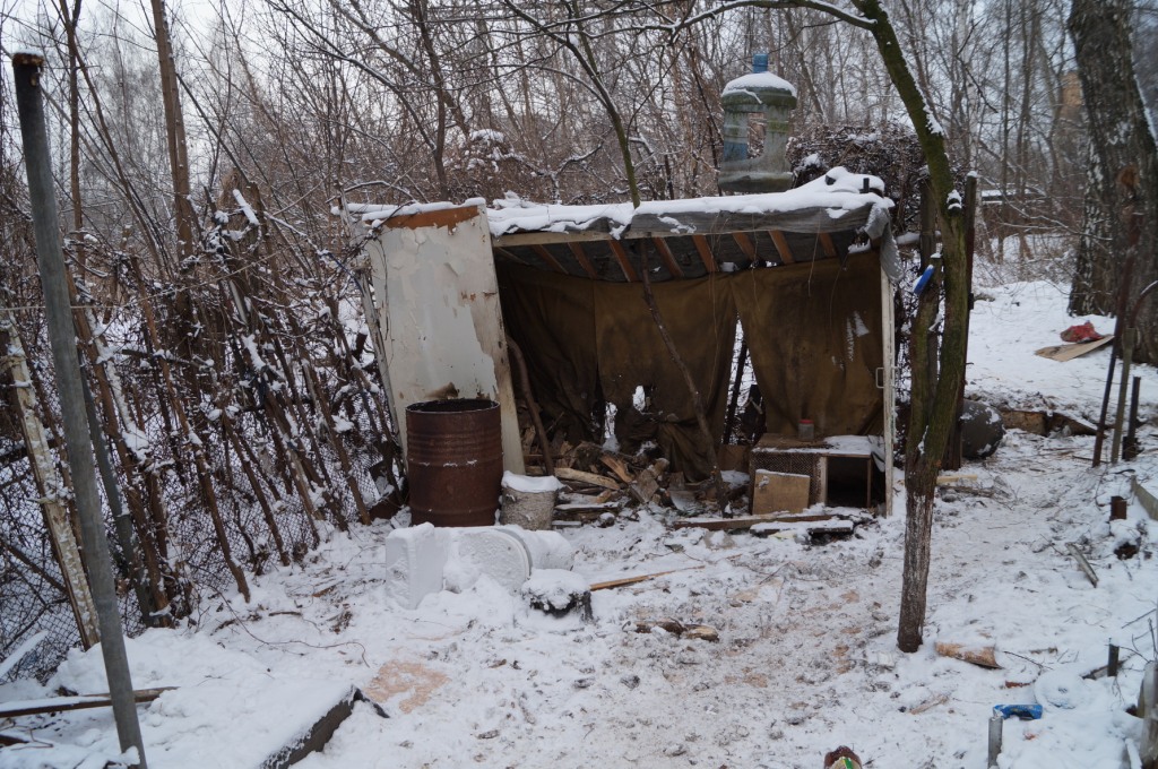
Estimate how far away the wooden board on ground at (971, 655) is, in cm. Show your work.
Endpoints: (936, 652), (996, 657)
True span ≈ 30.6 cm
Span in the image = √((996 − 936)² + (657 − 652)²) = 60 px
Focal length ≈ 810 px
Distance = focal length × true span ÷ span in the image = 810 × 30.6 ÷ 60 = 413.1 cm
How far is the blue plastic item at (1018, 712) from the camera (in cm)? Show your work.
Endpoints: (994, 712), (1042, 712)
True span ≈ 20.7 cm
Span in the image = 1042 − 994 = 48 px
Distance = focal length × true span ÷ span in the image = 810 × 20.7 ÷ 48 = 349.3 cm
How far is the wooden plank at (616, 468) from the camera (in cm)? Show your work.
Endpoints: (604, 453), (631, 483)
True span ≈ 39.2 cm
Span in the image = √((631 − 604)² + (483 − 453)²) = 40 px
Distance = focal length × true span ÷ span in the image = 810 × 39.2 ÷ 40 = 793.8 cm
